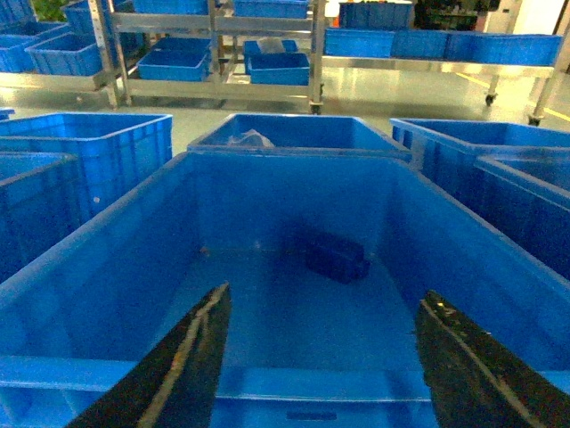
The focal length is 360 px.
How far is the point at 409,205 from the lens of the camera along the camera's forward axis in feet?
1.456

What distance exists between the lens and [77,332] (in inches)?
9.48

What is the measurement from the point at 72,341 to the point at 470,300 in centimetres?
29.8

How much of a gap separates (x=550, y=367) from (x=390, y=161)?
35.4 cm

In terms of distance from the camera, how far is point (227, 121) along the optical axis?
830 millimetres

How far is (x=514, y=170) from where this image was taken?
1.507 feet

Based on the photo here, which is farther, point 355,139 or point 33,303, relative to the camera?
point 355,139

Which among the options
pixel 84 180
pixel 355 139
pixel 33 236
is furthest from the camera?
pixel 355 139

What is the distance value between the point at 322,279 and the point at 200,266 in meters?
0.175

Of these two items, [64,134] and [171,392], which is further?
[64,134]

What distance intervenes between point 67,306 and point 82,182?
0.448 m

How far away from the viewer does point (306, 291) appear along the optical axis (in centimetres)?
47.3

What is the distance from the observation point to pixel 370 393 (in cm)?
13.5

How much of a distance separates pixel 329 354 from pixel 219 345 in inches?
12.10

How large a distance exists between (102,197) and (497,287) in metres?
0.610

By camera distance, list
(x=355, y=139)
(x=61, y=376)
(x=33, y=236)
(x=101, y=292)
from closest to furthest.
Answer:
(x=61, y=376) → (x=101, y=292) → (x=33, y=236) → (x=355, y=139)

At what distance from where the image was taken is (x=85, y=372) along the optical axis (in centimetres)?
14.4

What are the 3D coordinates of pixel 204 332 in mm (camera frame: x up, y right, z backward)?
(-25, -20, -82)

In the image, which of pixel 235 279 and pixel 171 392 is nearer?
pixel 171 392

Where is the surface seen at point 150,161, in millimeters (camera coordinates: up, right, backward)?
(138, -328, -829)

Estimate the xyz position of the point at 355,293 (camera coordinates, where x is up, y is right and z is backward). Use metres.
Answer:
(-0.093, 0.081, -0.468)

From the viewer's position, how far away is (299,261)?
0.536m

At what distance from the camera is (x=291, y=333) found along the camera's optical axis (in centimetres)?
40.5
